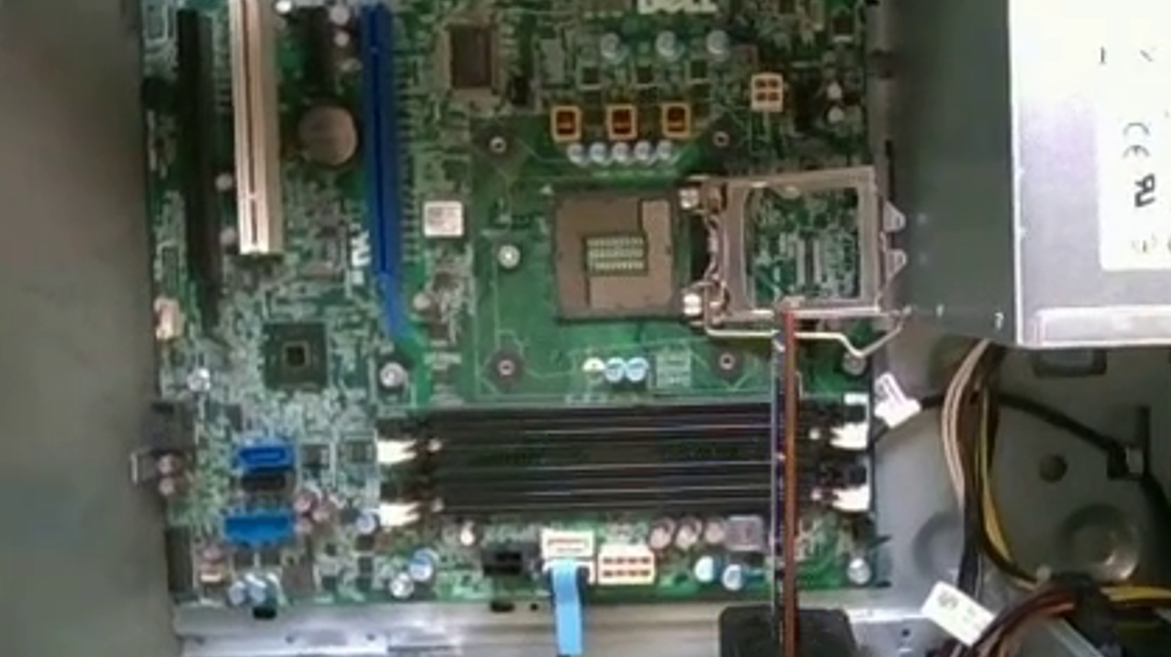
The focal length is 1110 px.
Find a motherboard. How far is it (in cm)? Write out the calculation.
Position in the image: (501, 197)
Edge pixels: (156, 249), (888, 253)
Apparent size = sqrt((888 - 156)^2 + (253 - 249)^2) = 732 px
Real size: about 24.7 cm
Depth = focal length * real size / apparent size = 1110 * 24.7 / 732 = 37.5 cm
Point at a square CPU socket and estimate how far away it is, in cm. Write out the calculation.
Position in the image: (613, 239)
Edge pixels: (554, 254), (674, 254)
Apparent size = 674 - 554 = 120 px
Real size: about 4.1 cm
Depth = focal length * real size / apparent size = 1110 * 4.1 / 120 = 37.9 cm
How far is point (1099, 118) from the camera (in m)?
0.232
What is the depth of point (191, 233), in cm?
37.0
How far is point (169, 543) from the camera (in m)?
0.377
